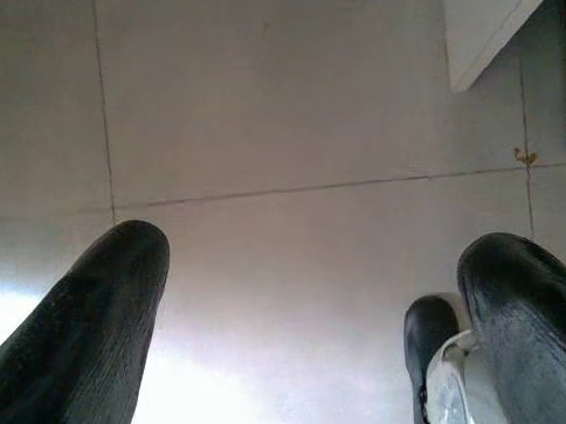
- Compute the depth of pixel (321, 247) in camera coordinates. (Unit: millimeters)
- 644 mm.
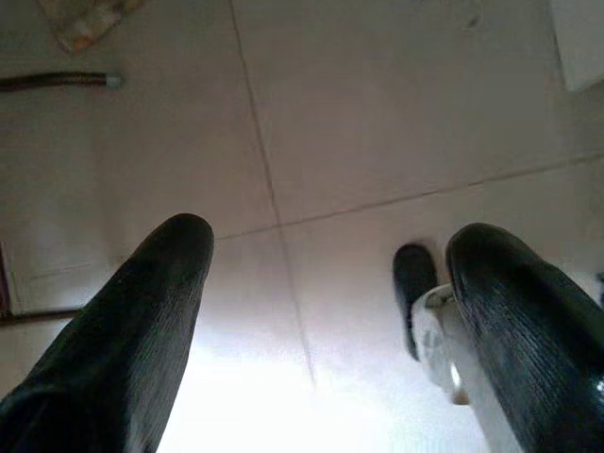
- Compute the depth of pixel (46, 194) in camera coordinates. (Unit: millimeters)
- 842 mm.
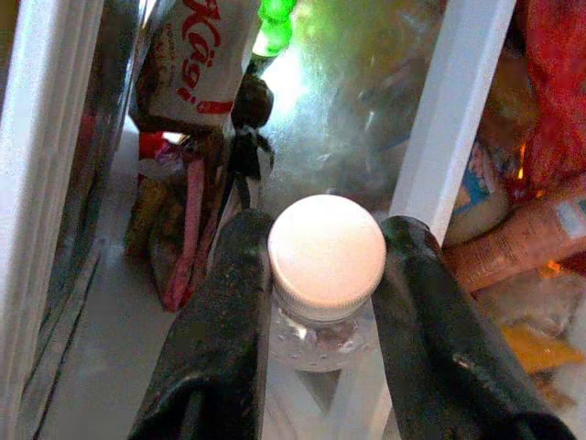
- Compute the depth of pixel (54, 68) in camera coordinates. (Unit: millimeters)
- 101 mm.
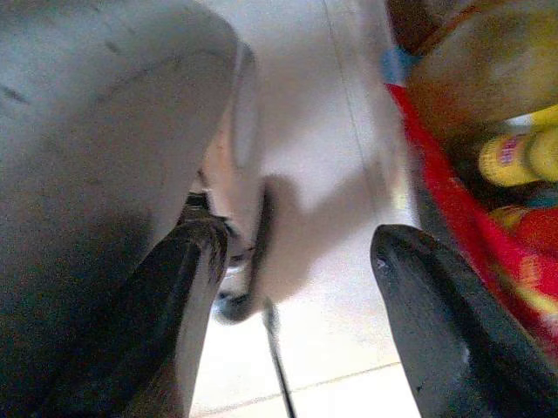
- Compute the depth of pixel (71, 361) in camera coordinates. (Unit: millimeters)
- 57 mm.
